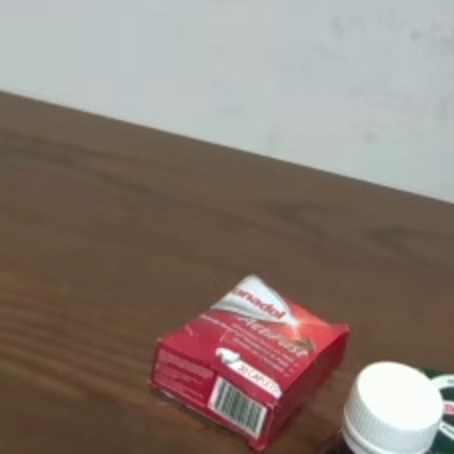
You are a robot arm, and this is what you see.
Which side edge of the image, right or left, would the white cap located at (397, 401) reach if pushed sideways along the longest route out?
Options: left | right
left
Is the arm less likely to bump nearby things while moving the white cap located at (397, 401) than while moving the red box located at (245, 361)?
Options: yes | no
yes
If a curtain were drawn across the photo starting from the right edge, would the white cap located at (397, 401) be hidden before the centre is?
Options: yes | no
yes
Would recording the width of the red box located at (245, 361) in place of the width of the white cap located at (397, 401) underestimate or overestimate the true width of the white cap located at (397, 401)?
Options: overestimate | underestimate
overestimate
